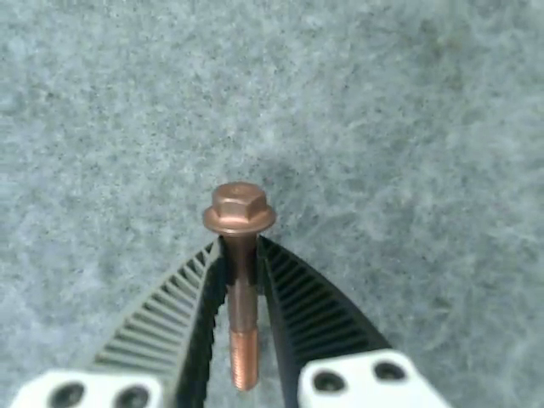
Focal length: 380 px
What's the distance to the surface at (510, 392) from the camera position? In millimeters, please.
143 mm
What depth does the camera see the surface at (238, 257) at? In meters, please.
0.119 m
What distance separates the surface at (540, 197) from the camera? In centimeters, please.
13.7 cm
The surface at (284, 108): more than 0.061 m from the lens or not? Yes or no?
yes
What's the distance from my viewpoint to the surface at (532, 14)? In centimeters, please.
13.2 cm
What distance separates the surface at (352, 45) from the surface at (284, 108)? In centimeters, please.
3.2 cm
